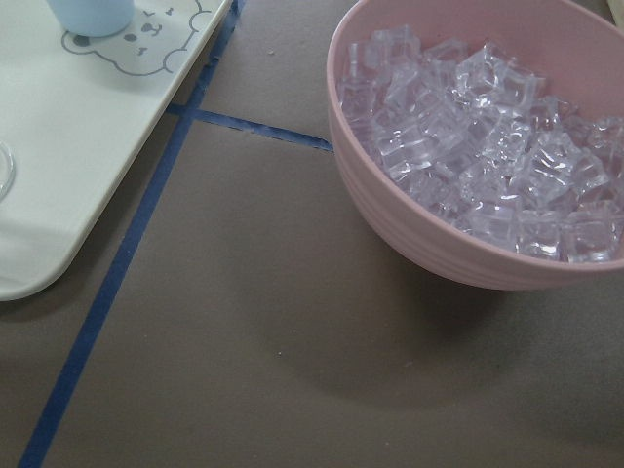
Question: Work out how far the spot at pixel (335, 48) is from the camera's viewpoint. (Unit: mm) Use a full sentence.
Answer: The spot at pixel (335, 48) sits 230 millimetres from the camera.

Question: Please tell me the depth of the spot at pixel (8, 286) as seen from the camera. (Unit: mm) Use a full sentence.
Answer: The estimated depth of the spot at pixel (8, 286) from the camera is 244 millimetres.

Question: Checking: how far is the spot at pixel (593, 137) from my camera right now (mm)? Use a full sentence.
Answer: Judging by eye, the spot at pixel (593, 137) is 274 millimetres from the camera.

